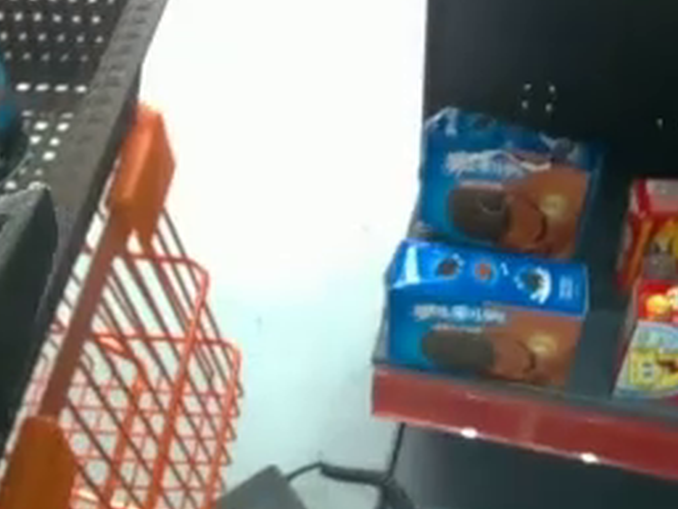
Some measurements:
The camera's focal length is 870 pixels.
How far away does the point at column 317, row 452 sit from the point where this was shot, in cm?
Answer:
111.9
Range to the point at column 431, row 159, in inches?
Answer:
27.7
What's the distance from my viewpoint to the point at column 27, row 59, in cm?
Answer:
47.5
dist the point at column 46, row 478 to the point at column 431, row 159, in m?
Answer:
0.439
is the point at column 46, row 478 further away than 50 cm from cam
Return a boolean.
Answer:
false
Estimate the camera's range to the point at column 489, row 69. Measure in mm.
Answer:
778
